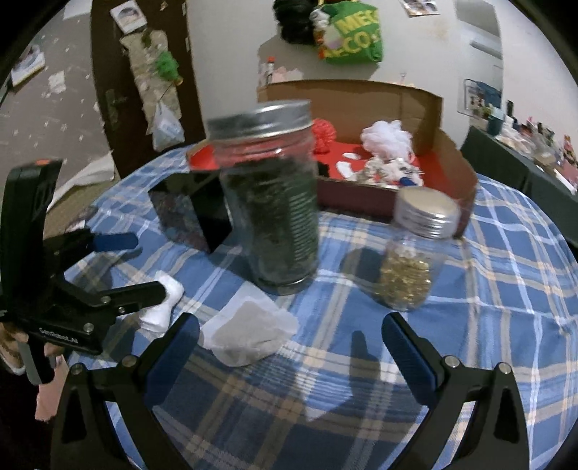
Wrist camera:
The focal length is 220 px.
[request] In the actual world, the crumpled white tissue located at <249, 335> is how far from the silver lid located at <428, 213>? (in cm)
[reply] 12.8 centimeters
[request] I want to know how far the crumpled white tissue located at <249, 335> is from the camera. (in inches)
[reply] 5.2 inches
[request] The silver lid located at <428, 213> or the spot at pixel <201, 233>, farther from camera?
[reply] The spot at pixel <201, 233>
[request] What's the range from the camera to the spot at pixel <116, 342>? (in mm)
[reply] 134 millimeters
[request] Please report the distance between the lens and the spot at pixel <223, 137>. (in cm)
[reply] 9.0 centimeters
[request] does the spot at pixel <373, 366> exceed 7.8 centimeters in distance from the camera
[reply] Yes
